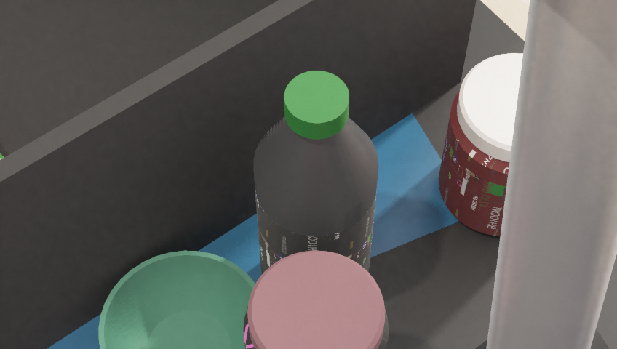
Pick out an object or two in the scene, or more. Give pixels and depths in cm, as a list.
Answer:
- bottle (316, 176): 53.3 cm

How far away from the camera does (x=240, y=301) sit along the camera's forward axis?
64.4 cm

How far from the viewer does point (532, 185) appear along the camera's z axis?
367mm

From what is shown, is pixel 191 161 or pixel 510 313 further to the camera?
pixel 191 161

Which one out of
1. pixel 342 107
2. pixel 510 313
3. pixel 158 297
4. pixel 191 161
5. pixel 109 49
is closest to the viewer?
pixel 510 313

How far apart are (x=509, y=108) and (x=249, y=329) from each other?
0.692 feet

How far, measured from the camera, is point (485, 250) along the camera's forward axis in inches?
26.89

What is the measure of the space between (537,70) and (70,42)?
0.498 m

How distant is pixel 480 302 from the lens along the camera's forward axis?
0.664 meters

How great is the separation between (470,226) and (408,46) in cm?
11.6

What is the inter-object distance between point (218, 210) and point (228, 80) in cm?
11.6

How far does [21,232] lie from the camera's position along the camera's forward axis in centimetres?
54.8

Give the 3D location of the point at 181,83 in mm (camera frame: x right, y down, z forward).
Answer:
(-62, -45, 545)

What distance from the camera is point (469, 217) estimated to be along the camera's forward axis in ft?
2.215

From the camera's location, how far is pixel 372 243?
685mm

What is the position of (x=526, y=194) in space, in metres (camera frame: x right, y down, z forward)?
(0.073, 0.007, 0.373)

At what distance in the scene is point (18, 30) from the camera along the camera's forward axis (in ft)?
2.531

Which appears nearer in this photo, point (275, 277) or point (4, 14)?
point (275, 277)
